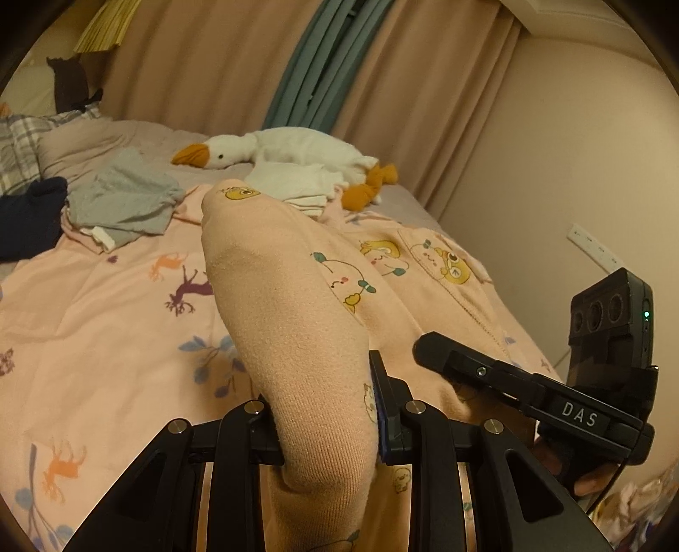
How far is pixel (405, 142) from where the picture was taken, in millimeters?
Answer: 1293 mm
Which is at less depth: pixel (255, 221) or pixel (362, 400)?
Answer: pixel (362, 400)
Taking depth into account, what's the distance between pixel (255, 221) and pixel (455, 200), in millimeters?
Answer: 1744 mm
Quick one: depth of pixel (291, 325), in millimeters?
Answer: 81 mm
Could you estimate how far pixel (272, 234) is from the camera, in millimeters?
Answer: 107 mm
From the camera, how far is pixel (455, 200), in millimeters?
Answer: 1545 mm
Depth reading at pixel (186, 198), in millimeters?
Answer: 513 mm
